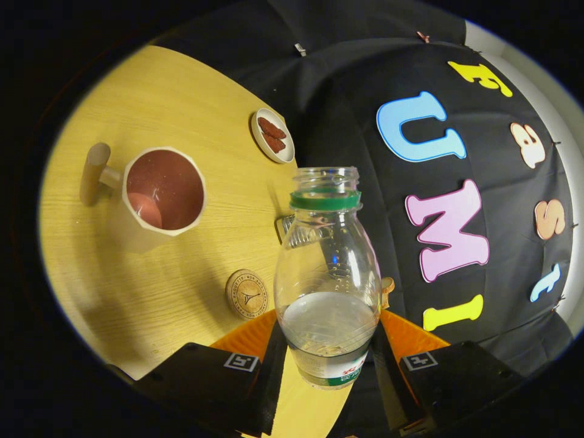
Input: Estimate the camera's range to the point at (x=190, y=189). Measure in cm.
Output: Roughly 16.9 cm
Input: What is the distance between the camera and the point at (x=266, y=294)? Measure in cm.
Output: Roughly 31.9 cm
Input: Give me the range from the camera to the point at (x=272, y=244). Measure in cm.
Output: Roughly 41.9 cm
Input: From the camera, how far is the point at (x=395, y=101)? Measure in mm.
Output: Roughly 539 mm
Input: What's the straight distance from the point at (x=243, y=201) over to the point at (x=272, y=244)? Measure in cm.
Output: Roughly 12.0 cm
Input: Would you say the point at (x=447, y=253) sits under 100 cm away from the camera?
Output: Yep
